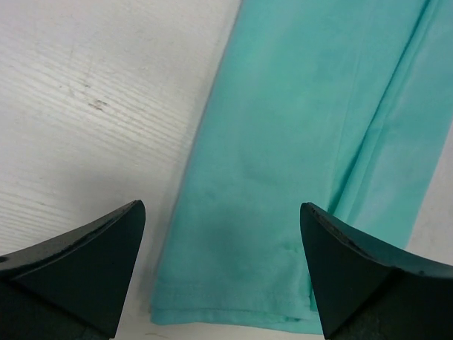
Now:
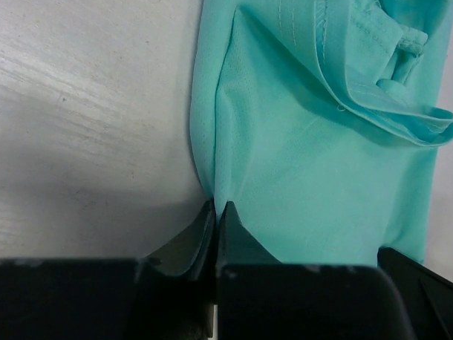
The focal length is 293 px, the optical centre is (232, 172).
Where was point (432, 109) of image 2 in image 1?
out of view
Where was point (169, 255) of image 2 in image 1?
on the gripper
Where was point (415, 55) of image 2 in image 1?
out of view
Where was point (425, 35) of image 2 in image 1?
out of view
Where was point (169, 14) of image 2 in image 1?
out of view
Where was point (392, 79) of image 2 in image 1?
out of view
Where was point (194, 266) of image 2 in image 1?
on the gripper
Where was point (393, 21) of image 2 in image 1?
out of view
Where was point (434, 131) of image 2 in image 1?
out of view
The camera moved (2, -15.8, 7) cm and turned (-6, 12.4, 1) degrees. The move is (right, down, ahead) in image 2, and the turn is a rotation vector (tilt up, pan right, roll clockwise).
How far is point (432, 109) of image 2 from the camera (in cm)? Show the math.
In image 1: out of view, so can't triangulate
Depth by eye ~ 24.6 cm
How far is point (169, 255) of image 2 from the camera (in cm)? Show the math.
In image 1: it moves with the camera, so can't triangulate
Depth by eye ~ 7.8 cm
